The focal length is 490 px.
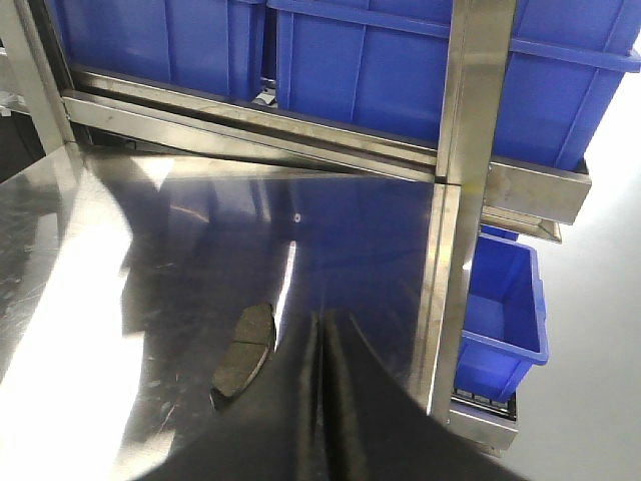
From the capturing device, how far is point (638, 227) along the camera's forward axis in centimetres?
191.6

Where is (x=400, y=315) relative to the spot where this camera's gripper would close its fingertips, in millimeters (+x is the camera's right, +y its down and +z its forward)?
(74, 54, 338)

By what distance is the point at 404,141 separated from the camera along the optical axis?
69.3 cm

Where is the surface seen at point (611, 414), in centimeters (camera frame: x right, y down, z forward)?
(74.0, 48.3, 126.4)

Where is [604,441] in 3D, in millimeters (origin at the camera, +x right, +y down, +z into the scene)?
(688, 526, 1204)

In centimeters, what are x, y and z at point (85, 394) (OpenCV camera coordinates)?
(-18.4, 13.4, 39.3)

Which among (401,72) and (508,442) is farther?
(508,442)

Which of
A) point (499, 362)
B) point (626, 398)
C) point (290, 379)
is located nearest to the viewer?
point (290, 379)

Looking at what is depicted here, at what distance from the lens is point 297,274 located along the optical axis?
1.672ft

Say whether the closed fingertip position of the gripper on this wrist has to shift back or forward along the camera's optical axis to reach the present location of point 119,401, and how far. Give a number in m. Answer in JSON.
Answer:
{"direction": "forward", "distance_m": 0.267}

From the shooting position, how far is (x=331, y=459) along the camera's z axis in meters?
0.099

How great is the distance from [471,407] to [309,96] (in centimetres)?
71.6

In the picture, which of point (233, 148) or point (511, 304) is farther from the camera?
point (511, 304)

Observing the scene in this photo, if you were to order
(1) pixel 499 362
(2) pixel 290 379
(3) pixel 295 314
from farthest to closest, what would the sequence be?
(1) pixel 499 362
(3) pixel 295 314
(2) pixel 290 379

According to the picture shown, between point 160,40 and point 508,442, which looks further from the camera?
point 508,442

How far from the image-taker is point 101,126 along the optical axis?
768mm

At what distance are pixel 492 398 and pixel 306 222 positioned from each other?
69.5cm

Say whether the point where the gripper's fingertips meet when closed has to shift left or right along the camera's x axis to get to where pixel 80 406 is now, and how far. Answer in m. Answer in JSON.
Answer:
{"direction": "left", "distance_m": 0.184}

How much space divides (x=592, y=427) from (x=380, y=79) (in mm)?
1069

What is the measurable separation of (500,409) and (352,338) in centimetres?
106.1

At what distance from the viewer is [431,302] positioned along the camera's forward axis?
471 mm

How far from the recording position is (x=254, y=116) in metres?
0.731

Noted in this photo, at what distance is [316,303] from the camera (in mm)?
475

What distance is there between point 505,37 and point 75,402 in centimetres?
52.9

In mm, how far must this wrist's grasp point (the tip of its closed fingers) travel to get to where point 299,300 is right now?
360

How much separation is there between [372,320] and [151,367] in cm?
19.5

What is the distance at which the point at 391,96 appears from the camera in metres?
0.702
